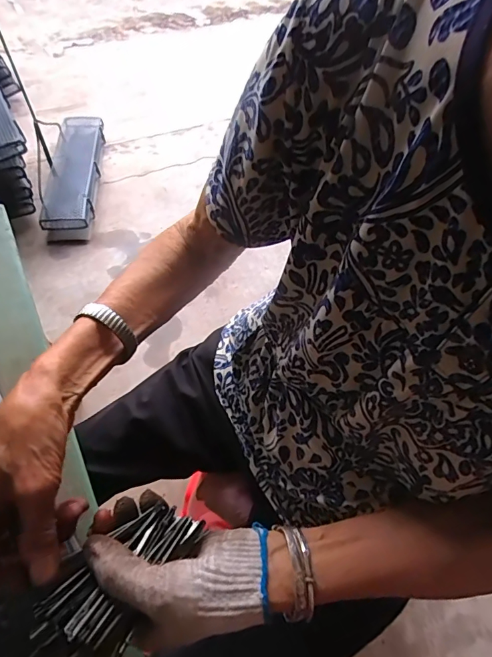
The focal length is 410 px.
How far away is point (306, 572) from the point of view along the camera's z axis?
279 millimetres

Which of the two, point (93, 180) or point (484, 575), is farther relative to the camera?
point (93, 180)

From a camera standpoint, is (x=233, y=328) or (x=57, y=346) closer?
(x=57, y=346)

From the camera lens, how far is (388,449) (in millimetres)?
335

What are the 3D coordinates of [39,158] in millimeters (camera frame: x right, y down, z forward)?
(-796, -654, 1583)

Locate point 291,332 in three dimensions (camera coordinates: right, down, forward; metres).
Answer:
(0.040, 0.003, 0.363)

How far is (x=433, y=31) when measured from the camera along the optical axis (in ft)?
0.555

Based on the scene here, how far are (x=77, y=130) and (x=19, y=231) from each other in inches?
21.65

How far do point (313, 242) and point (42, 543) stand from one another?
265mm

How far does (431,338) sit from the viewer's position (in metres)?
0.223

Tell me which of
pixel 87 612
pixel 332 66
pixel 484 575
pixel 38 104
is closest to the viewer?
pixel 332 66

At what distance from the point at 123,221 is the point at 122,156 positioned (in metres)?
0.383

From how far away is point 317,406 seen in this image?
38.2cm

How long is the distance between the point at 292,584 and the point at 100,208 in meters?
1.469

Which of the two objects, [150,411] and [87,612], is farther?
[150,411]

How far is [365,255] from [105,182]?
1.558 m

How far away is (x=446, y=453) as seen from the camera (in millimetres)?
274

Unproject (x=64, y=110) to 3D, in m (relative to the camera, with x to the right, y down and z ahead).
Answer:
(-0.869, -1.042, 1.963)

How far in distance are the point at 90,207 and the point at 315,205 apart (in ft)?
4.558

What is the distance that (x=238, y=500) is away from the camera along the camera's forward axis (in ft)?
1.783

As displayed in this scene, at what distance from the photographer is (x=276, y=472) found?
44.1cm

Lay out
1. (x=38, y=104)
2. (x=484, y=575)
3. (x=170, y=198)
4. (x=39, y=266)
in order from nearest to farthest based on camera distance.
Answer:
1. (x=484, y=575)
2. (x=39, y=266)
3. (x=170, y=198)
4. (x=38, y=104)

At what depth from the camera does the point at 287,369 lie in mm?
349
